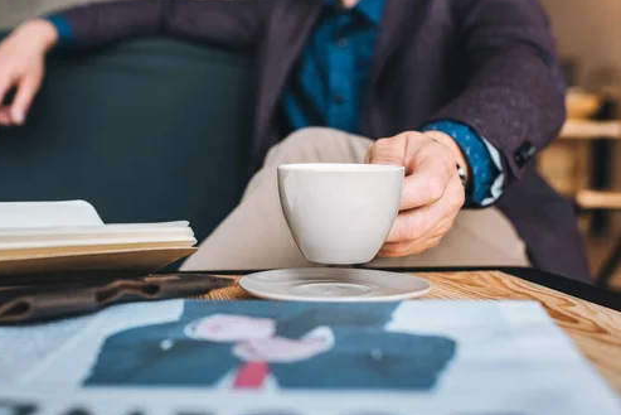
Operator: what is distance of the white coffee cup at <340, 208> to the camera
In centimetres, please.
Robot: Around 74.9 centimetres
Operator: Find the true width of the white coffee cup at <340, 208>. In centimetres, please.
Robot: Around 8.4 centimetres
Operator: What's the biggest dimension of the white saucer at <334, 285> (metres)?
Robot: Around 0.146 metres
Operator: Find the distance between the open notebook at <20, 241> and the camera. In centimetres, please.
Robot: Around 72.4 centimetres
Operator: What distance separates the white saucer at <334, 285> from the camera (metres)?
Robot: Around 0.798 metres
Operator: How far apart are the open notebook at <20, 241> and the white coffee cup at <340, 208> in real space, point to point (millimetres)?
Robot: Around 229 millimetres
